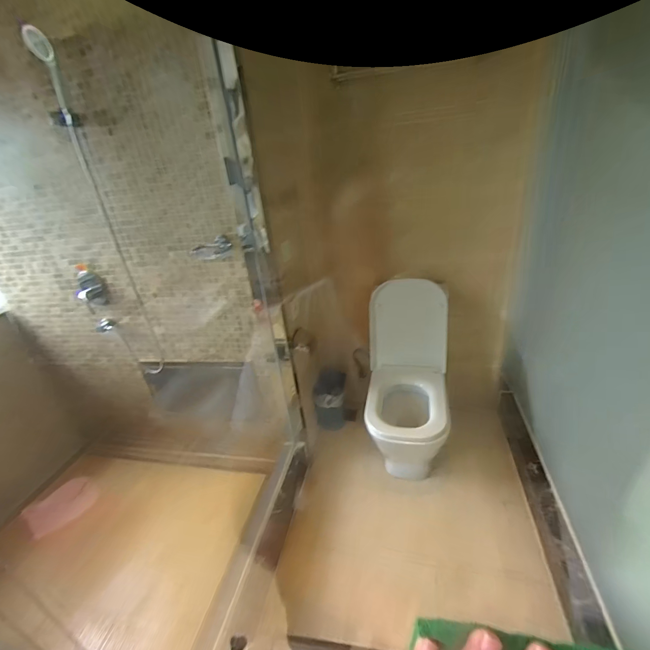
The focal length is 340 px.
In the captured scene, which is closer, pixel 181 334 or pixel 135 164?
pixel 135 164

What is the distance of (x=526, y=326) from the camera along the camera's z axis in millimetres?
1529

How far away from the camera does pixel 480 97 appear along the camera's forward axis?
54.69 inches

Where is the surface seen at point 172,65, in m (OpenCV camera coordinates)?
(-0.477, -0.813, 1.069)

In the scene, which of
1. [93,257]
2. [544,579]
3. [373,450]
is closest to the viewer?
[544,579]

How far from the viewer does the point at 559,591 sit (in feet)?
3.522

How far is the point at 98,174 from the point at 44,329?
861mm

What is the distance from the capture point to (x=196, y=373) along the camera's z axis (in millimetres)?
1618

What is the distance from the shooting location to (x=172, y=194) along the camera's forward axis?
1232 mm

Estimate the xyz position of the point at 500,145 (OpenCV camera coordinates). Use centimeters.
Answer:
(74.2, -75.9, 144.5)

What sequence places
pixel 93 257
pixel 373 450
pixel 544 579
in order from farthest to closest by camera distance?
pixel 373 450, pixel 93 257, pixel 544 579

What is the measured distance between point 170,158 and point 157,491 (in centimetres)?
140.3

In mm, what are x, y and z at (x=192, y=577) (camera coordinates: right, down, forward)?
(-557, 1062, 1434)

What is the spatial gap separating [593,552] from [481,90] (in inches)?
65.63

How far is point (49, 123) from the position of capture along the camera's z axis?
1.216 metres

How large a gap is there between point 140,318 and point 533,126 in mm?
1813

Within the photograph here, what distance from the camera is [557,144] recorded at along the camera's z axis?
1.300 meters

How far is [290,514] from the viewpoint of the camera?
139.2 cm

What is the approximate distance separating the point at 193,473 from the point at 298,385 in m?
0.683

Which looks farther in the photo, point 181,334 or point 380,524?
point 181,334

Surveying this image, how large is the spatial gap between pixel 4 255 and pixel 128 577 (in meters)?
1.444

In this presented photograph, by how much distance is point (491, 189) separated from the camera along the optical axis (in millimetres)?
1535

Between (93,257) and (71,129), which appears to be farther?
(93,257)
